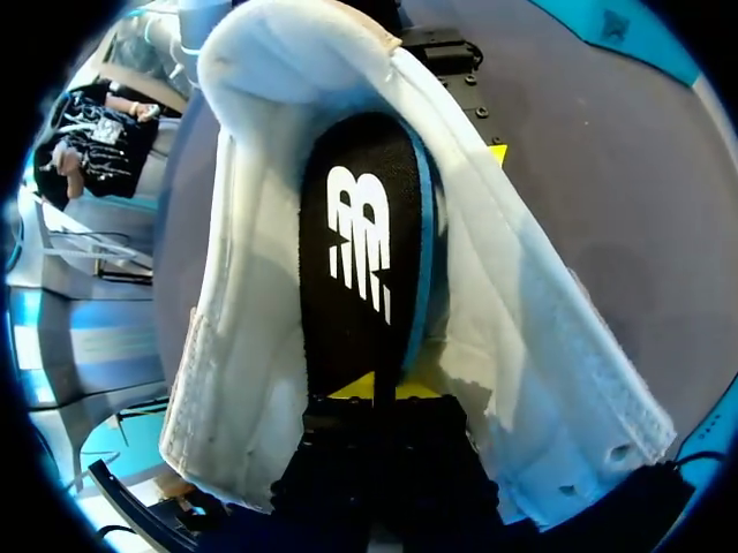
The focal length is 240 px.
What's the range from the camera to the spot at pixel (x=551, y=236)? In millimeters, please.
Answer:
~106 millimeters.
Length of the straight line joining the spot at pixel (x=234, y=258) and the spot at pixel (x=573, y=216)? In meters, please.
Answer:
~0.160 meters.
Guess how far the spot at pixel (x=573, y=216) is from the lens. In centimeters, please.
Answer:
~10.1 centimeters.
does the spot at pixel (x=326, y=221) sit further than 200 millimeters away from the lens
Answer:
No.
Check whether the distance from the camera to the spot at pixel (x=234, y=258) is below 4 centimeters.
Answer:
No.
